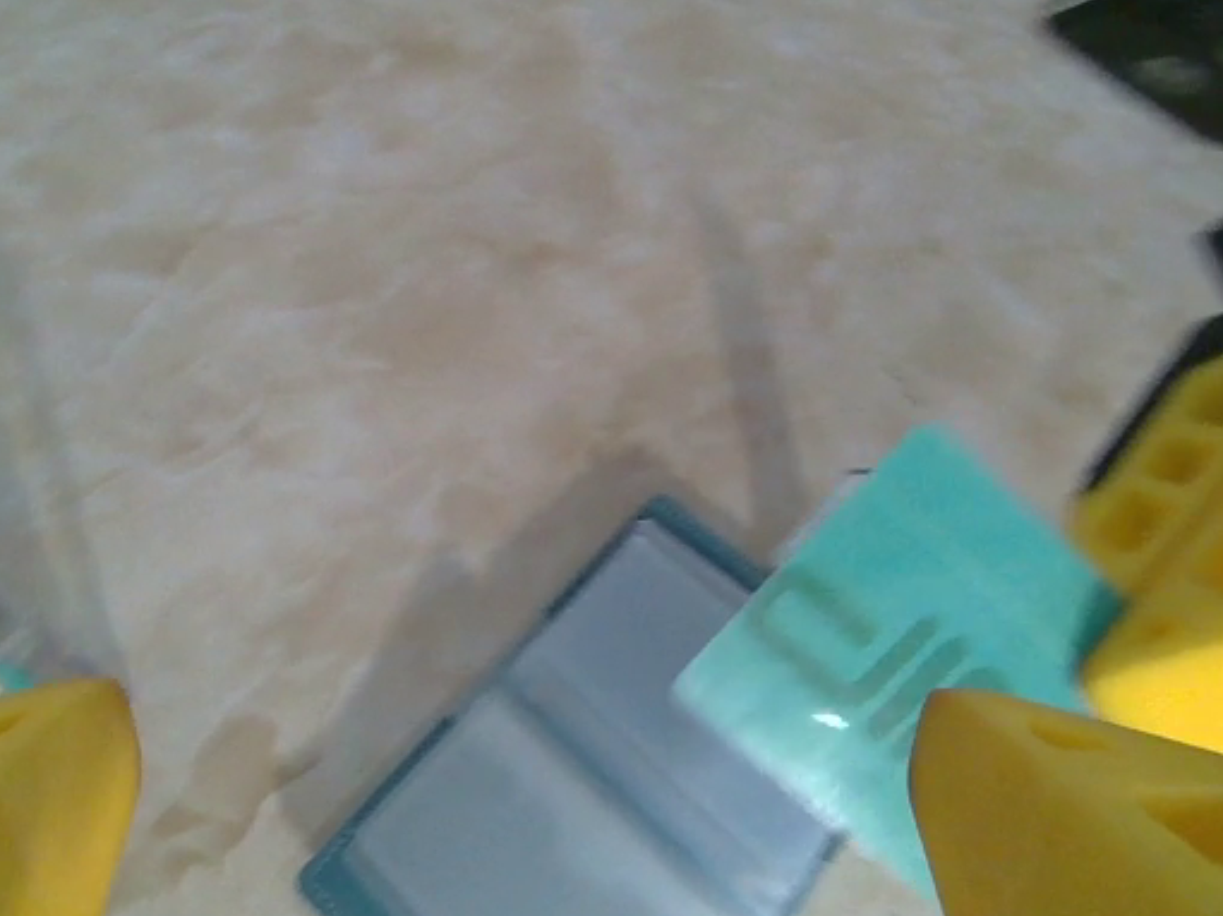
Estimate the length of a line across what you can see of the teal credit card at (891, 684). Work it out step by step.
Physical size ≈ 5.5 cm
Edge pixels: (796, 799), (1035, 512)
Size in pixels = √((1035 - 796)² + (799 - 512)²) = 373 px
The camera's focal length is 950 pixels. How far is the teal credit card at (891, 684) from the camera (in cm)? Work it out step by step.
Distance = focal length · physical size / size in pixels = 950 · 5.5 / 373 = 14.0 cm
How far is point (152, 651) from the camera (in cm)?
27.4
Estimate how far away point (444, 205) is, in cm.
38.5
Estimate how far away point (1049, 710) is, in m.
0.085
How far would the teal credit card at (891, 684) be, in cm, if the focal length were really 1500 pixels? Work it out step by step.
Distance = focal length · physical size / size in pixels = 1500 · 5.5 / 373 = 22.1 cm
